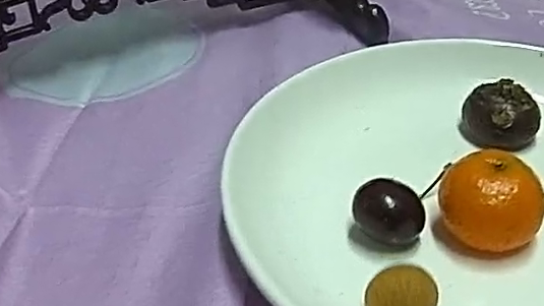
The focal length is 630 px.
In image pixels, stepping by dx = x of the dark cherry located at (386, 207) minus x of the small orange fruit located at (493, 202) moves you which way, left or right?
Left.
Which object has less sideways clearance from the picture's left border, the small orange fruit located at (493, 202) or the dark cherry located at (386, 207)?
The dark cherry.
